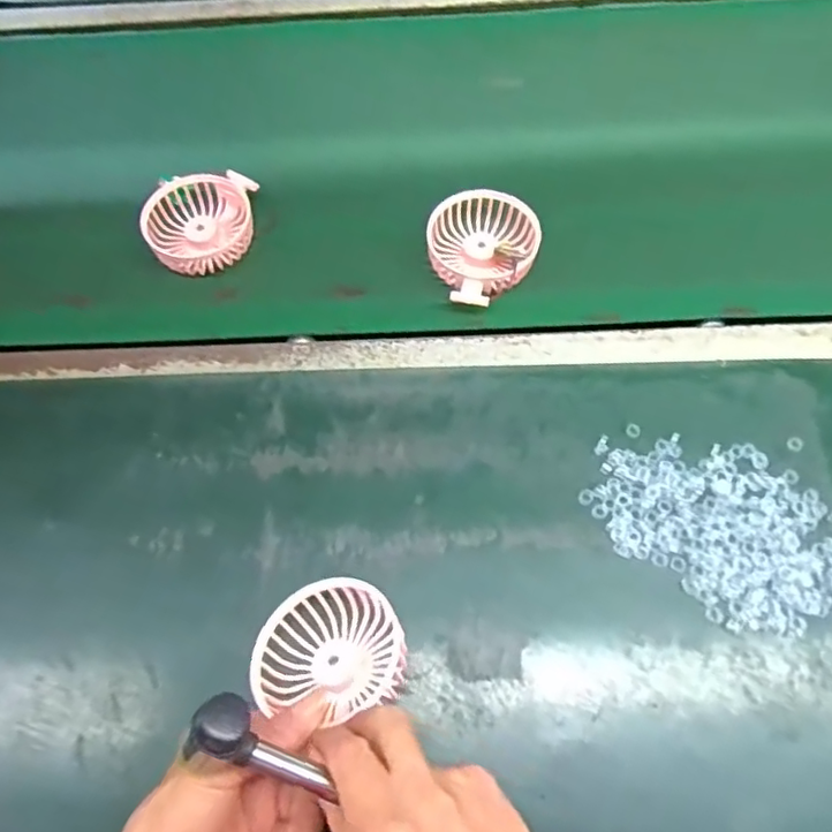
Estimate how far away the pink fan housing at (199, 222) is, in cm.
57.4
